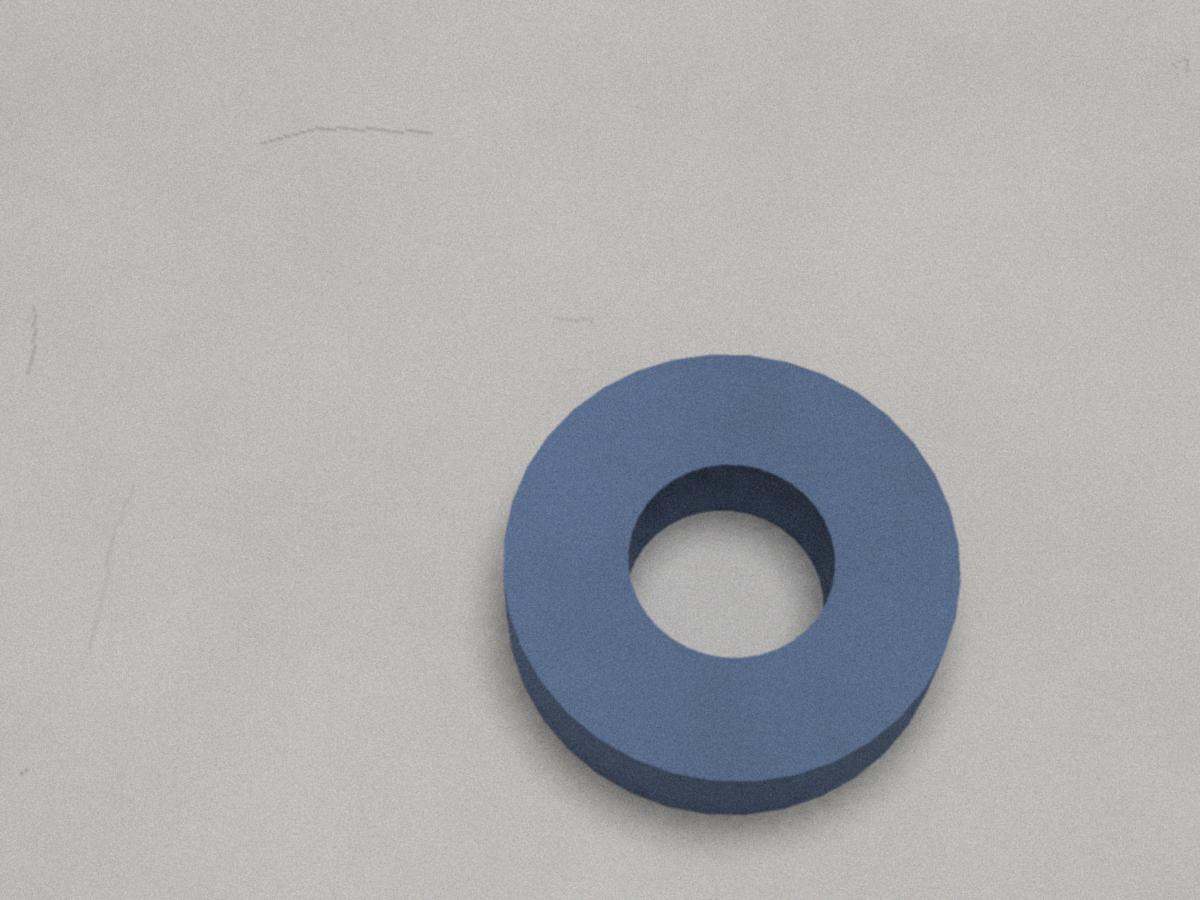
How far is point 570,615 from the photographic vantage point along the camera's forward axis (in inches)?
13.92

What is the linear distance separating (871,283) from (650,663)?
0.286ft

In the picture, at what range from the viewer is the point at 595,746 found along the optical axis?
351 millimetres

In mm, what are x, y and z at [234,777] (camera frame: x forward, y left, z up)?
(362, 57, -51)

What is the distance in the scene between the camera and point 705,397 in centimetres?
36.9

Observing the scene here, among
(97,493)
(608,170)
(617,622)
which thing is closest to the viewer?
(617,622)

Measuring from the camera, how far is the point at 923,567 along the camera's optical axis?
0.36 metres

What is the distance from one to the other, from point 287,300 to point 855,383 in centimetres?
9.8

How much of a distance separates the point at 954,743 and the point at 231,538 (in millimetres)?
121

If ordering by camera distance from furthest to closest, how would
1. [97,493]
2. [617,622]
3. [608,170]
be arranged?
[608,170] > [97,493] > [617,622]

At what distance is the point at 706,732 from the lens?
1.136 ft

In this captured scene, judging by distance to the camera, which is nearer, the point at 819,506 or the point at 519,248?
the point at 819,506

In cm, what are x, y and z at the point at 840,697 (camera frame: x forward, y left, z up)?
(34.9, -3.6, -3.7)

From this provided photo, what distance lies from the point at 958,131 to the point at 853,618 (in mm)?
104

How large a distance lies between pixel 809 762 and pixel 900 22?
14.8 centimetres

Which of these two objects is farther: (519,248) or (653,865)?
(519,248)

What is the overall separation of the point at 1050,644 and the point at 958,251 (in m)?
0.07

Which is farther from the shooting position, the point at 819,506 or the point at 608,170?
the point at 608,170

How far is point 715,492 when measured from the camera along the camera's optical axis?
1.228 feet

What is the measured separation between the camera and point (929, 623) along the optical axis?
1.160 feet

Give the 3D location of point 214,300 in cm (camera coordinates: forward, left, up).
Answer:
(39.6, 6.6, 2.6)

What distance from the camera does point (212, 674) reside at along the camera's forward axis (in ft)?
1.21

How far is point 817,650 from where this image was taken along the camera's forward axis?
0.35 metres
